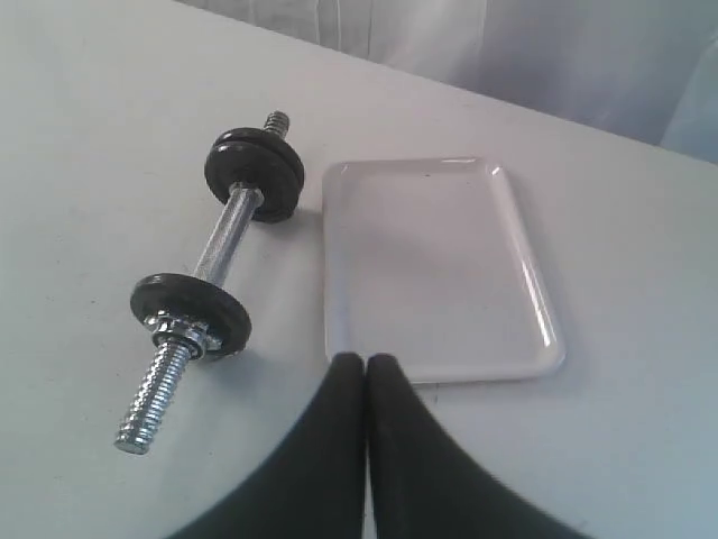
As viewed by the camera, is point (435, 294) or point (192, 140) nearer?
point (435, 294)

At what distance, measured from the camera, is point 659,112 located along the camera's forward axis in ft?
2.131

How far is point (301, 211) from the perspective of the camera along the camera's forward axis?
544 mm

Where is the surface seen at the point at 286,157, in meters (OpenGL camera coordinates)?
(-0.061, 0.076, -0.476)

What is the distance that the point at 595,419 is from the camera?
1.382ft

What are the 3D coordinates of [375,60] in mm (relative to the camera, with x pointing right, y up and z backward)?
(24, 256, -763)

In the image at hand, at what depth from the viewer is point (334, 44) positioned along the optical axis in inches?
30.56

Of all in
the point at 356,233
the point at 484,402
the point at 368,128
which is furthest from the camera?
the point at 368,128

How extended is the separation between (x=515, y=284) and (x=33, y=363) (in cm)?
40.5

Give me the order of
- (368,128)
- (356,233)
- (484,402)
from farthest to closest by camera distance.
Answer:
(368,128) > (356,233) > (484,402)

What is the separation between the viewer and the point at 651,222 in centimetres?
55.2

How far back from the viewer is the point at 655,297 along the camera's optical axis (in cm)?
49.5

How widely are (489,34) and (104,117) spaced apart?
0.457 metres

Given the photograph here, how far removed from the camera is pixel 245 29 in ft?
2.408

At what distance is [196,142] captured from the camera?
0.600 metres

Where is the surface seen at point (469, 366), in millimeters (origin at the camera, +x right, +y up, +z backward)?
(89, -96, -444)

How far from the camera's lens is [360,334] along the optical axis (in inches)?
18.16

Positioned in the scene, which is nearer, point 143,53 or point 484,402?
point 484,402

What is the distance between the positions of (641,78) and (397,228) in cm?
34.5

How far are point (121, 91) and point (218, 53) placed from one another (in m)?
0.128

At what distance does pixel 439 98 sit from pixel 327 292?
313 mm

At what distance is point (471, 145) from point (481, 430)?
323 millimetres

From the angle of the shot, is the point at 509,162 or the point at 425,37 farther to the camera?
the point at 425,37
